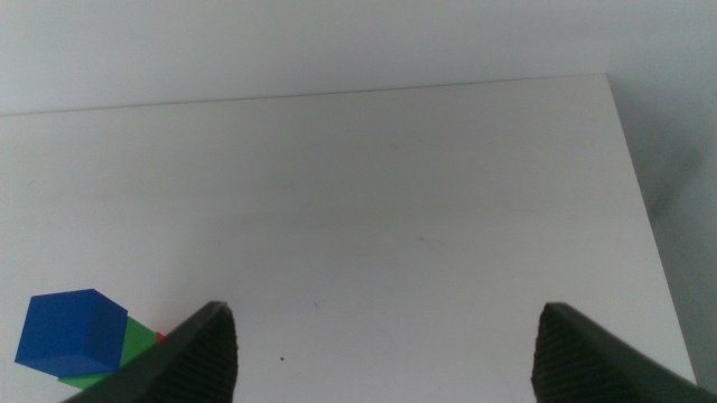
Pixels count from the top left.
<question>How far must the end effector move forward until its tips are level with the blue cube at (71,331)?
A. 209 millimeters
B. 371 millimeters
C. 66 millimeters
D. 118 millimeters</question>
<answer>A</answer>
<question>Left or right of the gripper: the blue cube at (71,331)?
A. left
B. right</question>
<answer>A</answer>
